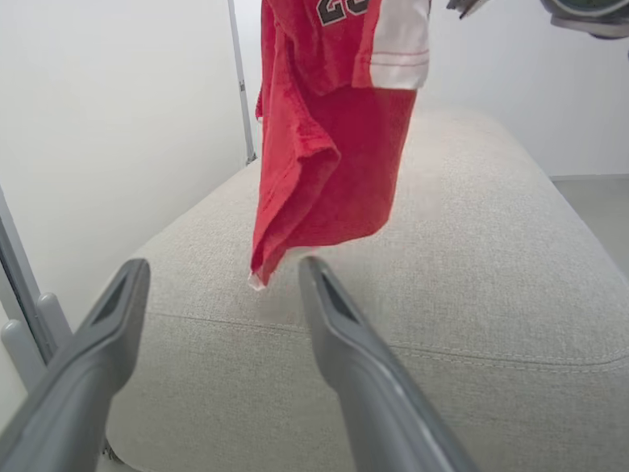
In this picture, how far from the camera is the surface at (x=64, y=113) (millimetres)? It's about 642 mm away.
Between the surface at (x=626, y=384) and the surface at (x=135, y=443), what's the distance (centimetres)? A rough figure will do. About 45 cm.
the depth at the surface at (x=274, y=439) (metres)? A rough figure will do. Depth: 0.36 m.
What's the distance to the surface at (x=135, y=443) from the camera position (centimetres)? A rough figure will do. About 42 cm.
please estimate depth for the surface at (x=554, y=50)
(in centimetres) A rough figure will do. The surface at (x=554, y=50) sits about 126 cm away.
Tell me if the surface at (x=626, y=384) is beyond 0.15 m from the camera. yes
